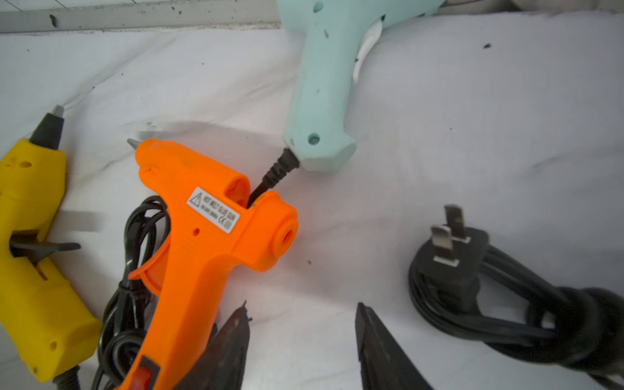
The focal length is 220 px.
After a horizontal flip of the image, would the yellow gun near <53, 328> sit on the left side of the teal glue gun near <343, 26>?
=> No
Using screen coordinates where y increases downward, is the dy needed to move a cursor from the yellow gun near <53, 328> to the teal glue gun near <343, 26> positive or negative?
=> Negative
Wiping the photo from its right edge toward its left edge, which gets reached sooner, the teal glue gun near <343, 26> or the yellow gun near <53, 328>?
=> The teal glue gun
